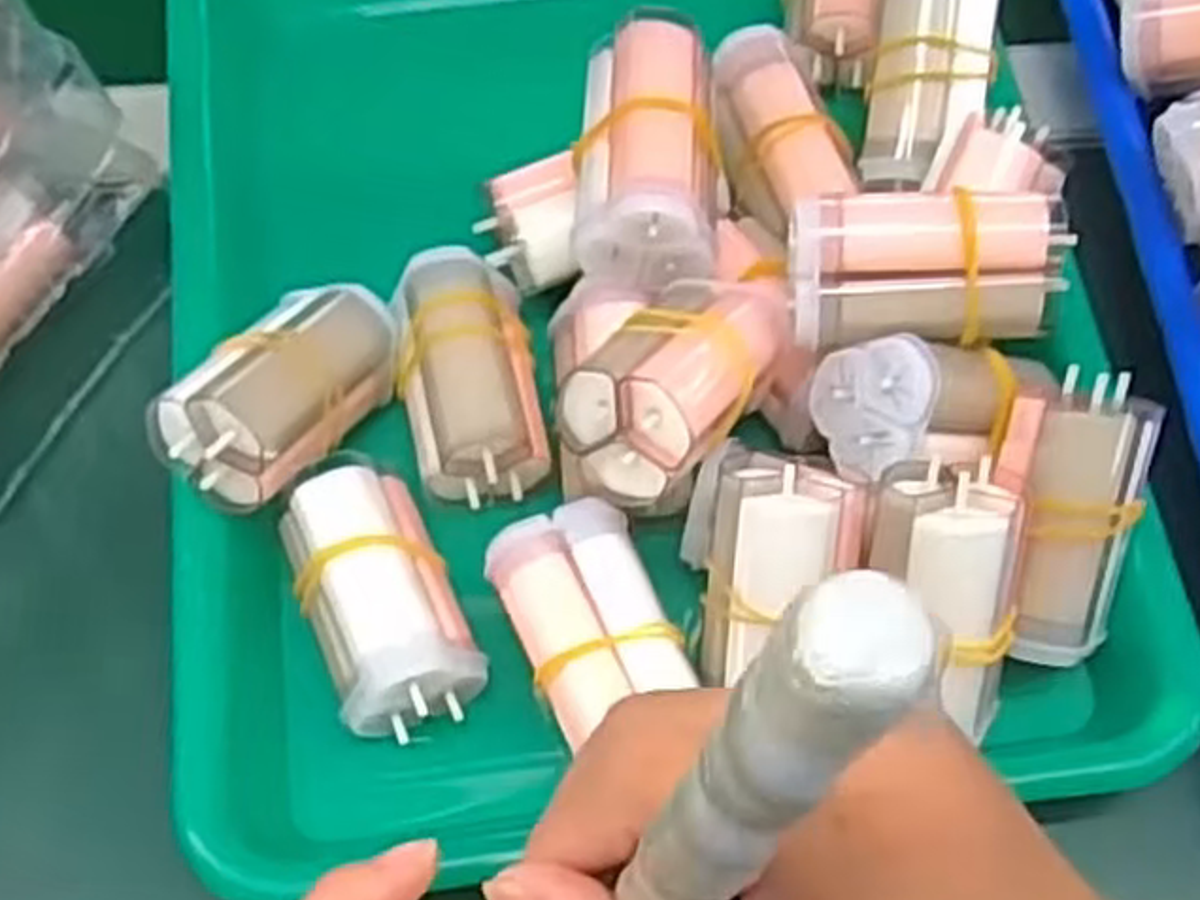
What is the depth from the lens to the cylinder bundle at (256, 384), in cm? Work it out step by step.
Edge pixels: (179, 475), (384, 302)
Actual span across the line of sight ≈ 7.0 cm
Span in the image = √((384 - 179)² + (475 - 302)²) = 268 px
Focal length ≈ 1330 px
Depth = focal length · actual span / span in the image = 1330 · 7.0 / 268 = 34.7 cm
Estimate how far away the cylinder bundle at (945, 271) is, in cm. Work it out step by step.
Edge pixels: (787, 261), (1070, 244)
Actual span across the line of sight ≈ 6.9 cm
Span in the image = √((1070 - 787)² + (261 - 244)²) = 284 px
Depth = focal length · actual span / span in the image = 1330 · 6.9 / 284 = 32.3 cm
